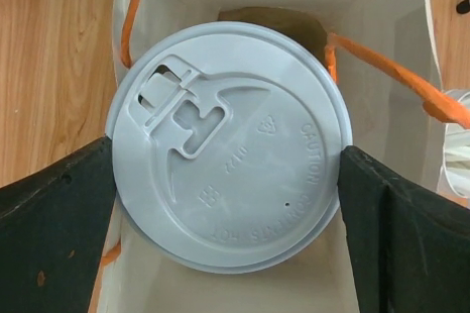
With the gripper opened to 16cm, will the round white plastic lid at (x=228, y=130) fit between the fingers? Yes.
Along the viewing direction, how far away is the round white plastic lid at (x=228, y=130)? Measure in cm. Looking through the camera, the round white plastic lid at (x=228, y=130) is about 14cm away.
